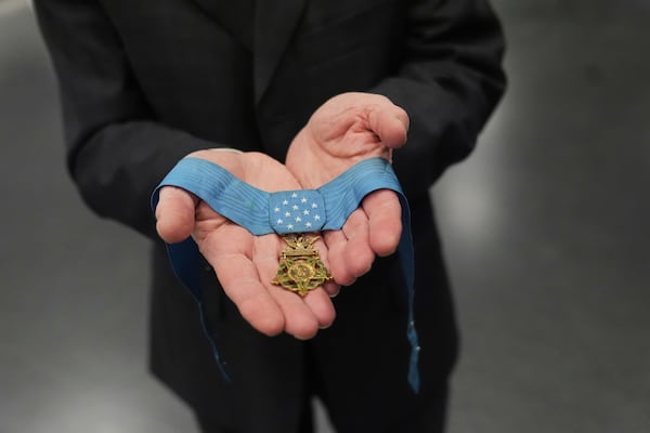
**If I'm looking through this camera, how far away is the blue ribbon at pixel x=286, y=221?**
0.697 meters.

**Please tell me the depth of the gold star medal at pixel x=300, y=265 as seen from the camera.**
0.674 meters.

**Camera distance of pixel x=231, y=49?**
0.793 meters.

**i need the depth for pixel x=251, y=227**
0.697 meters.

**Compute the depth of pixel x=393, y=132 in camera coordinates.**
0.640 meters.

